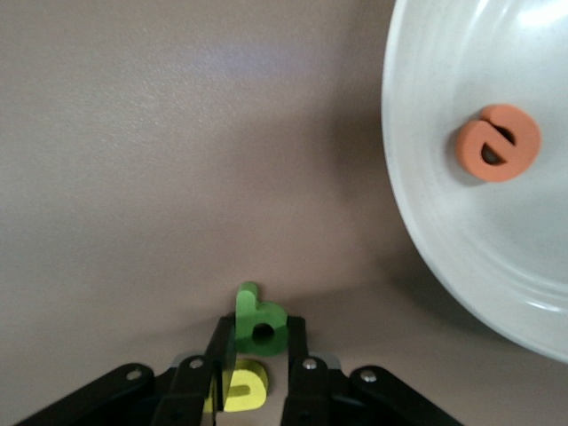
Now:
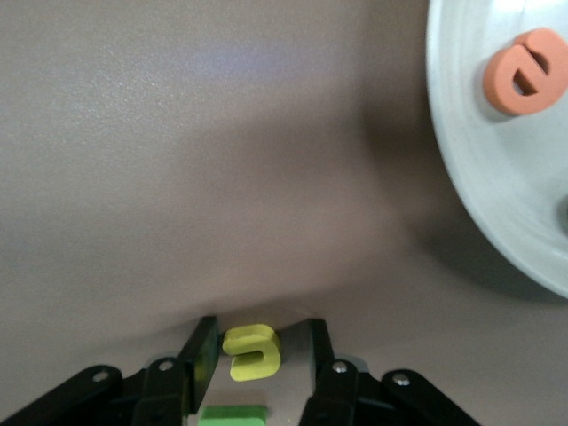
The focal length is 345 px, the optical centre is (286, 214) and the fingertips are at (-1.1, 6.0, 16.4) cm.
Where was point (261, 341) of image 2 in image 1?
[247, 376]
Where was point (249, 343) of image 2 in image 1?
[238, 378]
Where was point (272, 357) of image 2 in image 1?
[258, 391]
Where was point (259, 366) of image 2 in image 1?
[246, 399]
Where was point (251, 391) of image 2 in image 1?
[242, 420]
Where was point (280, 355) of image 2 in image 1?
[265, 389]
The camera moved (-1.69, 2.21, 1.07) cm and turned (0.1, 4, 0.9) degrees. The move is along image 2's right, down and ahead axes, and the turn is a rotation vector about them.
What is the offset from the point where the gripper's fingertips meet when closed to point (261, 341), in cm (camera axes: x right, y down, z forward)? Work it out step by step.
Same point in image 1: (247, 376)
Lens distortion: small
With the camera's turn undone = (247, 376) rotated by (-0.1, -4, -0.9) degrees = (225, 379)
Shift in y = 379 - 341 = 38 px
Pixels from centre = 379 - 214 = 165 px
Depth = (focal length * move down - pixels from centre * move ahead) / shift = (345 * 2.21 - 165 * 1.07) / 38 = (762.45 - 176.55) / 38 = 585.9 / 38 = 15.4 cm
Right of the camera = (x - centre x) * depth / focal length = (261 - 286) * 15.4 / 345 = -1.1 cm
Down from the camera = (y - centre y) * depth / focal length = (341 - 214) * 15.4 / 345 = 5.7 cm
From the fingertips = (right, down, depth) - fingertips = (-1.1, 5.7, 15.4) - (-1.1, 6.0, 16.4) = (0.0, -0.3, -1.0) cm
If I closed now, would that point be between the fingertips? yes
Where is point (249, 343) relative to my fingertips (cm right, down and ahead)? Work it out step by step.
Same point in image 1: (238, 378)
Lens distortion: small
With the camera's turn undone = (238, 378) rotated by (-0.1, -4, -0.9) degrees = (216, 382)
Shift in y = 382 - 343 = 39 px
Pixels from centre = 382 - 214 = 168 px
Depth = (focal length * move down - pixels from centre * move ahead) / shift = (345 * 2.21 - 168 * 1.07) / 39 = (762.45 - 179.76) / 39 = 582.69 / 39 = 14.9 cm
Right of the camera = (x - centre x) * depth / focal length = (249 - 286) * 14.9 / 345 = -1.6 cm
Down from the camera = (y - centre y) * depth / focal length = (343 - 214) * 14.9 / 345 = 5.6 cm
From the fingertips = (right, down, depth) - fingertips = (-1.6, 5.6, 14.9) - (-1.1, 6.0, 16.4) = (-0.5, -0.4, -1.5) cm
If I closed now, would that point be between the fingertips? yes
